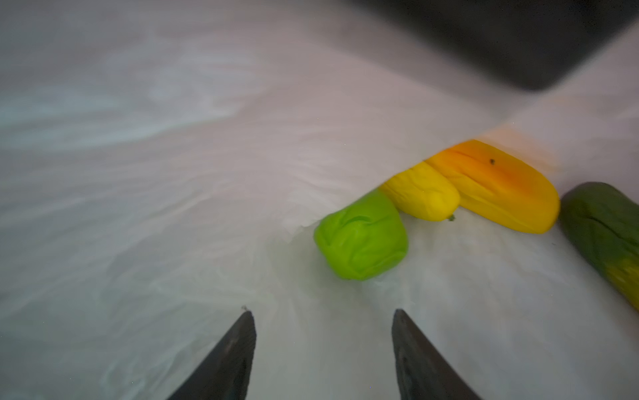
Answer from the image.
What lateral offset do the fingertips have to make up to be aligned with the yellow fruit at (420, 196)? Answer: 9.1 cm to the right
Shift needed to aim at the long orange-yellow fruit at (498, 187), excluding any forward motion? Answer: 15.4 cm to the right, then 0.6 cm up
Depth estimate for the yellow fruit at (420, 196), please. Answer: 20.0 cm
